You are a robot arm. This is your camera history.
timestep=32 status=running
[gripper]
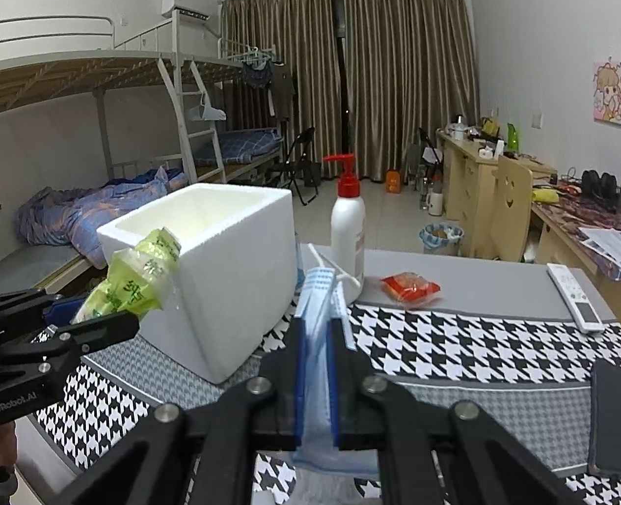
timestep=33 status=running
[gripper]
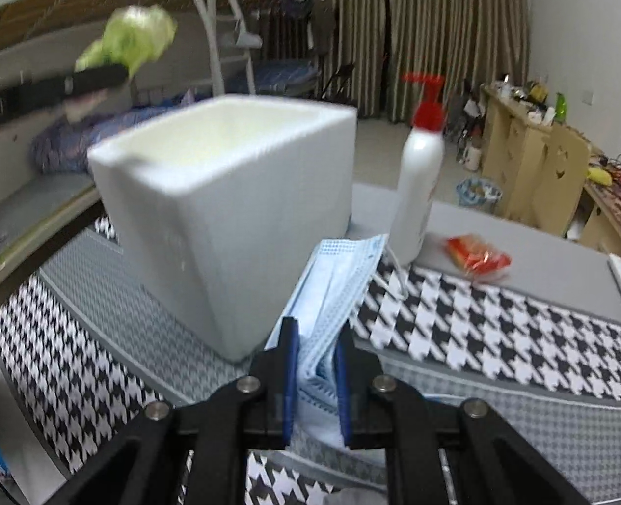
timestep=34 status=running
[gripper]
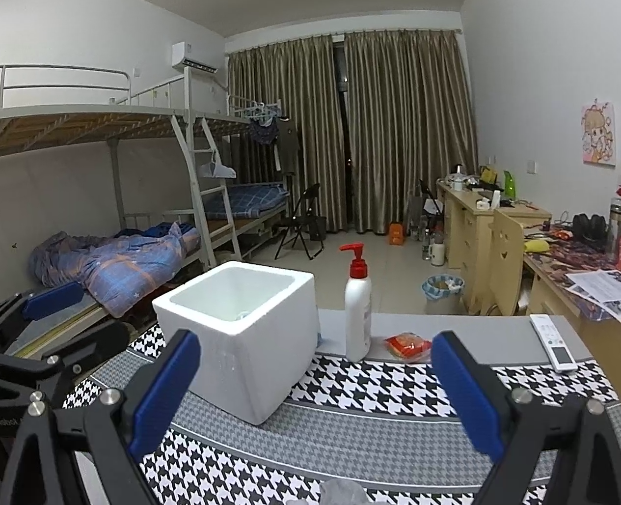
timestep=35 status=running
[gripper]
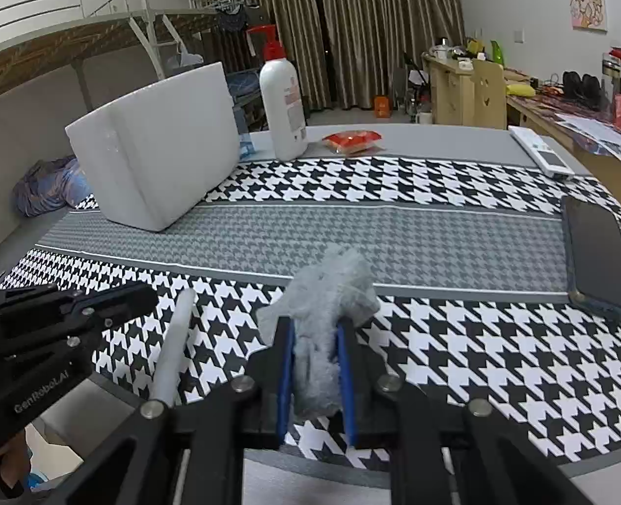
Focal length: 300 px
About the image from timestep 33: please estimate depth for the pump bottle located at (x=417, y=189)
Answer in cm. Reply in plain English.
From the lens, the pump bottle located at (x=417, y=189) is about 26.6 cm away.
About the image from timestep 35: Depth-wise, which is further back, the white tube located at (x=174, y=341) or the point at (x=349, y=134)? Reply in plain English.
Depth comparison of the white tube located at (x=174, y=341) and the point at (x=349, y=134): the farther is the point at (x=349, y=134).
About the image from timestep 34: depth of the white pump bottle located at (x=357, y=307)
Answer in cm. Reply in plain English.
The estimated depth of the white pump bottle located at (x=357, y=307) from the camera is 44.9 cm.
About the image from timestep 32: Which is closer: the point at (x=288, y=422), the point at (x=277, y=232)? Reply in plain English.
Between the point at (x=288, y=422) and the point at (x=277, y=232), the lens is nearest to the point at (x=288, y=422).
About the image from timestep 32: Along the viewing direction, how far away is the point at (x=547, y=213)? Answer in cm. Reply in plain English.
The point at (x=547, y=213) lies at roughly 69.3 cm from the camera.
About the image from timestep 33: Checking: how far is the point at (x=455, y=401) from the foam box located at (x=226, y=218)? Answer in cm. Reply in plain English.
The actual distance between the point at (x=455, y=401) and the foam box located at (x=226, y=218) is close to 21.4 cm.
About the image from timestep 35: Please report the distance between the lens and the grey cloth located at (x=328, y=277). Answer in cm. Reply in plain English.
The grey cloth located at (x=328, y=277) appears at a camera distance of 13.5 cm.
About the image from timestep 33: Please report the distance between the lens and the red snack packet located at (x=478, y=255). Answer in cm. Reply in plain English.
The z-distance from the camera to the red snack packet located at (x=478, y=255) is 29.9 cm.
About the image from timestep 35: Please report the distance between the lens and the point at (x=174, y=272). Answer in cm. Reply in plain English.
Along the camera's viewing axis, the point at (x=174, y=272) is 25.8 cm out.
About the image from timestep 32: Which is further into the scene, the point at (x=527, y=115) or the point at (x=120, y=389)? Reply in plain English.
Of the point at (x=527, y=115) and the point at (x=120, y=389), the one farther from the camera is the point at (x=527, y=115).
